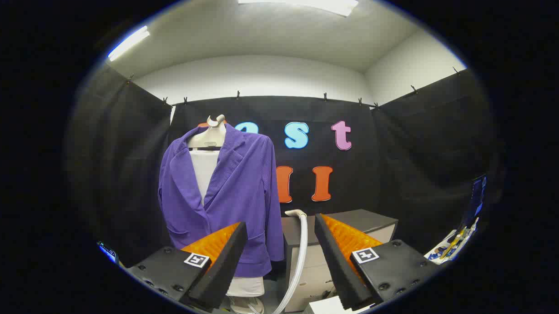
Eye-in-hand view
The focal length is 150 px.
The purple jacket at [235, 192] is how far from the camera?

In camera coordinates, the purple jacket at [235, 192] has a depth of 1.4 feet.

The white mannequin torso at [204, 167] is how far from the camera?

In camera coordinates, the white mannequin torso at [204, 167] has a depth of 1.5 feet.

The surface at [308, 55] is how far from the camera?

In camera coordinates, the surface at [308, 55] has a depth of 6.6 feet.

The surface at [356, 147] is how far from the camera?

In camera coordinates, the surface at [356, 147] has a depth of 4.1 feet.

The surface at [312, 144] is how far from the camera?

In camera coordinates, the surface at [312, 144] has a depth of 4.0 feet.

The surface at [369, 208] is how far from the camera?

In camera coordinates, the surface at [369, 208] has a depth of 3.7 feet.

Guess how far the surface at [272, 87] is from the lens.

The z-distance from the camera to the surface at [272, 87] is 6.0 feet.

